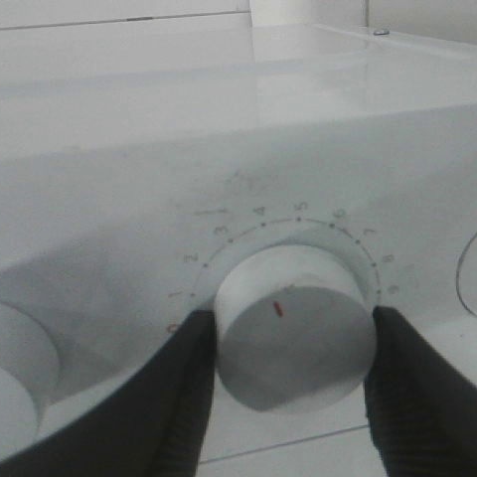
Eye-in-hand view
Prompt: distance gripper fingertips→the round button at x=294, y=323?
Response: Approx. 1.7 cm.

